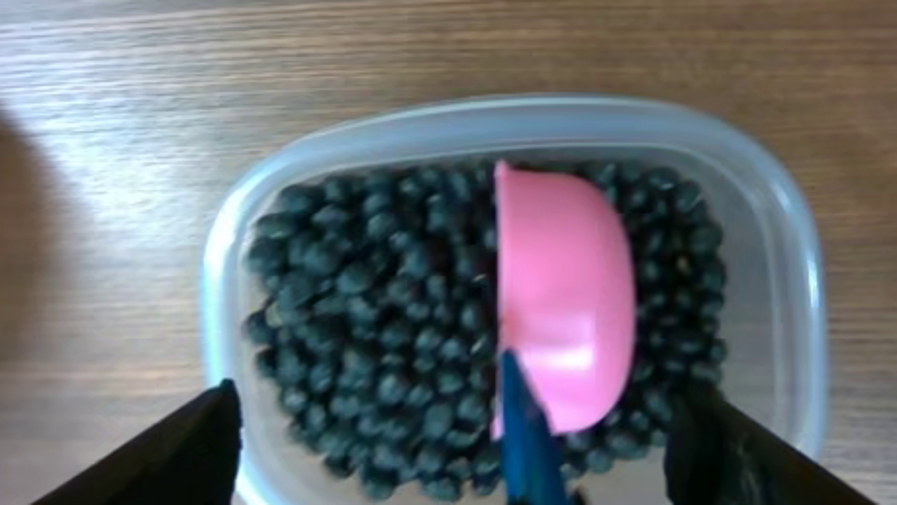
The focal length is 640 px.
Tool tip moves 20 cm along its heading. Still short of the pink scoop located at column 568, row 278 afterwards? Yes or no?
no
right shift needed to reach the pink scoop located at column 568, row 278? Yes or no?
yes
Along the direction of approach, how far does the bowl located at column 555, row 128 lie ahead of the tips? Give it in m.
0.082 m
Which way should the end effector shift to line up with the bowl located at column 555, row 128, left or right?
right
